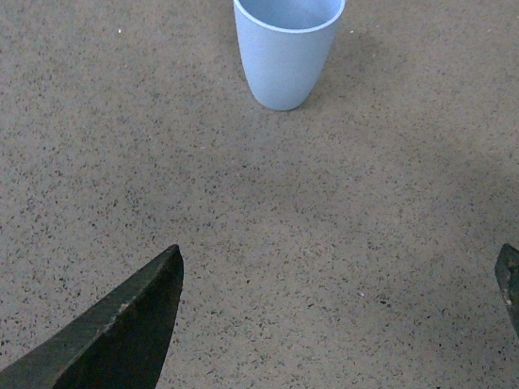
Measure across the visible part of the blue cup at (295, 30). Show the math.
Actual size ≈ 6.9 cm
Edges: (238, 38), (337, 25)
Size in pixels = √((337 - 238)² + (38 - 25)²) = 100 px
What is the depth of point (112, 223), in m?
0.27
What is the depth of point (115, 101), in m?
0.31
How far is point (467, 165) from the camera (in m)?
0.34
